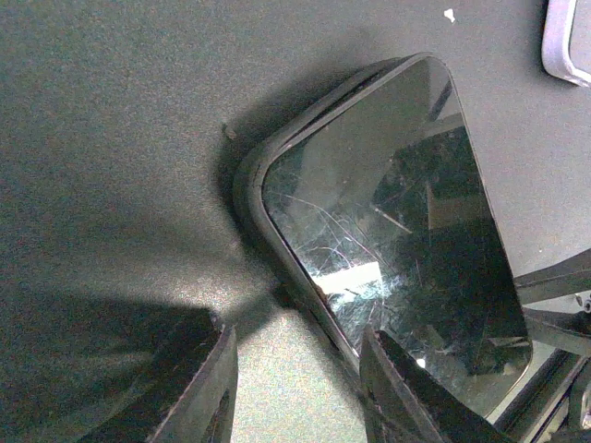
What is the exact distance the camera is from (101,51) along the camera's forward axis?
7.1cm

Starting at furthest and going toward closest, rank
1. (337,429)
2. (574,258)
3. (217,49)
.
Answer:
1. (574,258)
2. (337,429)
3. (217,49)

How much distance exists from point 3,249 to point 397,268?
0.10m

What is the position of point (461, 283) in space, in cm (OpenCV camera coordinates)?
(6.3, 2.3, 13.9)

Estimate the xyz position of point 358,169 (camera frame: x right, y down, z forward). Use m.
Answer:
(0.018, -0.016, 0.106)

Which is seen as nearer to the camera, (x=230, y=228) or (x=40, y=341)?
(x=40, y=341)

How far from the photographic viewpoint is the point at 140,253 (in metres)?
0.08

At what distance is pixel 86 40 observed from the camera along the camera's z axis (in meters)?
0.07

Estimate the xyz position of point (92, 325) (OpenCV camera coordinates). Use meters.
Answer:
(-0.044, 0.022, 0.077)

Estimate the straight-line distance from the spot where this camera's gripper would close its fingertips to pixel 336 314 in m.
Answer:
0.02

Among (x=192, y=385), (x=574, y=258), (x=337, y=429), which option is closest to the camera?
(x=192, y=385)

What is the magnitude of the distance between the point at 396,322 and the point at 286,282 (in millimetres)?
46

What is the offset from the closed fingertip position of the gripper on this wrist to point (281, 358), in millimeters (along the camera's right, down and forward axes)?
(-5, 8, 14)

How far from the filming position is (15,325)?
0.07 metres

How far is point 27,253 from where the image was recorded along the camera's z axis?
0.07 metres

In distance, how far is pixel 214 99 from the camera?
0.284 feet

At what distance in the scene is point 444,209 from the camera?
5.13 inches

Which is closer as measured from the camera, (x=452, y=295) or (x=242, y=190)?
(x=242, y=190)

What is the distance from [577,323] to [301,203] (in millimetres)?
159

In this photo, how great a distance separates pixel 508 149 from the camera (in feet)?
0.58

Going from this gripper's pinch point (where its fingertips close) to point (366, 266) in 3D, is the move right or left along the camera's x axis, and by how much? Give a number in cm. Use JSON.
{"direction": "right", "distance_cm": 2.1}

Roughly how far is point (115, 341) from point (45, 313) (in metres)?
0.02

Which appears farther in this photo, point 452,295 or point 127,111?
point 452,295

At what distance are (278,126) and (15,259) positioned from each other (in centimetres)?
6.6

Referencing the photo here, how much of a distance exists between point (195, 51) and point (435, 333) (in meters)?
0.12

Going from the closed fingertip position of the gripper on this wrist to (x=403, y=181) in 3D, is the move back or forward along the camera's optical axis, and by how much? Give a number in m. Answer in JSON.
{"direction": "forward", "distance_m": 0.021}

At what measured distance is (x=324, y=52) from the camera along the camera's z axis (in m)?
0.10
